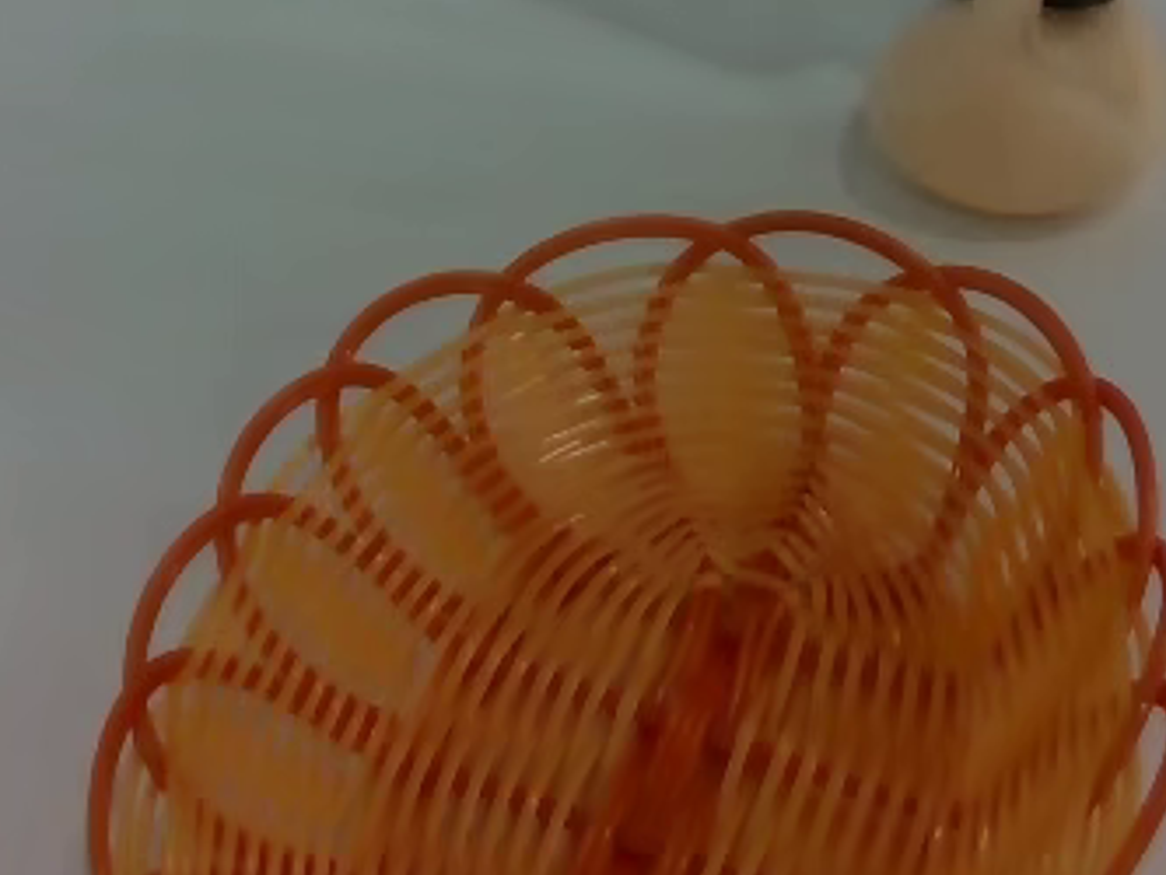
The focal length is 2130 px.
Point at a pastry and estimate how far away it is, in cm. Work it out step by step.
Pixel: (1024, 110)
Opposite edges: (940, 3), (1120, 198)
Apparent size = sqrt((1120 - 940)**2 + (198 - 3)**2) = 265 px
Actual size ~ 5.3 cm
Depth = focal length * actual size / apparent size = 2130 * 5.3 / 265 = 42.6 cm
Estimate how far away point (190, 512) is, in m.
0.370
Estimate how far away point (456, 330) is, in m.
0.404
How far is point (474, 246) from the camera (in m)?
0.426
